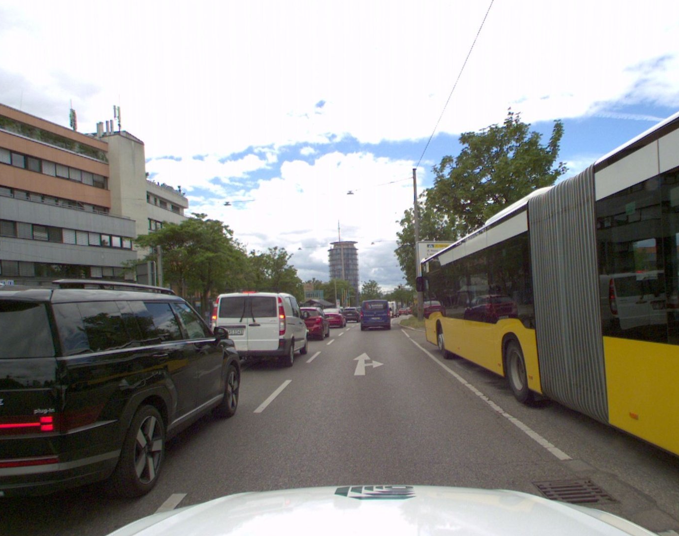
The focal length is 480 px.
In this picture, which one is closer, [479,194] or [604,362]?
[604,362]

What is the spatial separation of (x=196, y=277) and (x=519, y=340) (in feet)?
181

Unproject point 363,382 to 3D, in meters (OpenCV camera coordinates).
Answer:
(0.51, 2.28, 9.39)

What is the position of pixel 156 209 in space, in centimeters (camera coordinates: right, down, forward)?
(-2649, -819, 7292)

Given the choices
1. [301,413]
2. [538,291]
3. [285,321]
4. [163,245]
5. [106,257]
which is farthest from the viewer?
[106,257]

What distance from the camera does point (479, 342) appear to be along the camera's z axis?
8.83m

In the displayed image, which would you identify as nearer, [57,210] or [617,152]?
[617,152]

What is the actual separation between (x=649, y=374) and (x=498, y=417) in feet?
8.68

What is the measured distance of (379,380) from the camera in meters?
9.61

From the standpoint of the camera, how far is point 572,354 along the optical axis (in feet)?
16.9

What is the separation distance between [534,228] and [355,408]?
357 centimetres

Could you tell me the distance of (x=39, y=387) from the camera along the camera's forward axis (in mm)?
3007

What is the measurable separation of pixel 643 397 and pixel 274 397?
5.72 meters

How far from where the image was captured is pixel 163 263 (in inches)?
1871

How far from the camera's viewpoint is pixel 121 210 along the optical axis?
62.5 meters

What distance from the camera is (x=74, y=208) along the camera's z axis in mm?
55427

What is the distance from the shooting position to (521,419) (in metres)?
5.91

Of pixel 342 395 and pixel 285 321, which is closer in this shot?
pixel 342 395

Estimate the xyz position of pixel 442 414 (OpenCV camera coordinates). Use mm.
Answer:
(1445, 2007, 6430)

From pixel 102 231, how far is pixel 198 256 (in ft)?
53.1

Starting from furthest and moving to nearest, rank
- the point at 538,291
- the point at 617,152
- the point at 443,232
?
the point at 443,232
the point at 538,291
the point at 617,152

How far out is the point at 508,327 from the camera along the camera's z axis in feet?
23.6

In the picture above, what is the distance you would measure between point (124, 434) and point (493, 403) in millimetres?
5158
